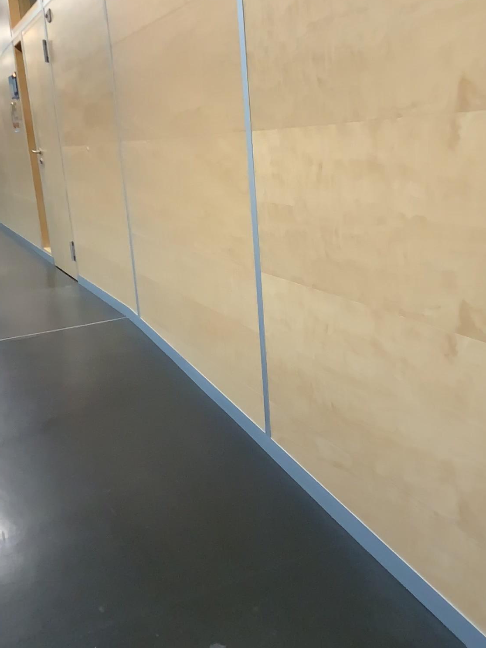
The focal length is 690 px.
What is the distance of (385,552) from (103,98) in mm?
3038

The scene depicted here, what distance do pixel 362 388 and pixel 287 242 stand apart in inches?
22.4

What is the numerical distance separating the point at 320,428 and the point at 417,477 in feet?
1.66

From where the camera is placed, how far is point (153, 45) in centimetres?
312

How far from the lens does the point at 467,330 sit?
1.60 meters

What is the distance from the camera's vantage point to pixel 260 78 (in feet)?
7.42

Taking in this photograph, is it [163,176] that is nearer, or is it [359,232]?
[359,232]

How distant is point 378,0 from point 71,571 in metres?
1.79

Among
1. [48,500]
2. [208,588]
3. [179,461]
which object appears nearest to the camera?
[208,588]

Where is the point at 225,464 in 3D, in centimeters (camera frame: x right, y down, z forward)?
(-7, 53, 265)

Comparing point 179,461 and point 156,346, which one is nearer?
point 179,461

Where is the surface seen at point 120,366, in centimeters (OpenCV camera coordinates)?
(-63, 22, 359)

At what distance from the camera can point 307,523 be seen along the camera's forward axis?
90.4 inches

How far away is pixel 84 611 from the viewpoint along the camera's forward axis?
1.93 m

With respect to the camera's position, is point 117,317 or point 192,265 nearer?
point 192,265

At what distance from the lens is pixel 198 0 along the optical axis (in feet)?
8.55

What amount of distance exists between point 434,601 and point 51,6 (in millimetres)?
4520

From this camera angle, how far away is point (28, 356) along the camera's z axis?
3.77m

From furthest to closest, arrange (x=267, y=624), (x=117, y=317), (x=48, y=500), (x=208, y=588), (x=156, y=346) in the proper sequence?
(x=117, y=317) > (x=156, y=346) > (x=48, y=500) > (x=208, y=588) > (x=267, y=624)

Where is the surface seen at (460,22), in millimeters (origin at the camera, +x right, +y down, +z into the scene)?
(454, -628, 1433)

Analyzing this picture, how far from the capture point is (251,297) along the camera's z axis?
8.67 ft

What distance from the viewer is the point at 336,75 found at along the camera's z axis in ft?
6.17

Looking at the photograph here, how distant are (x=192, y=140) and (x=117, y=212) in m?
1.41
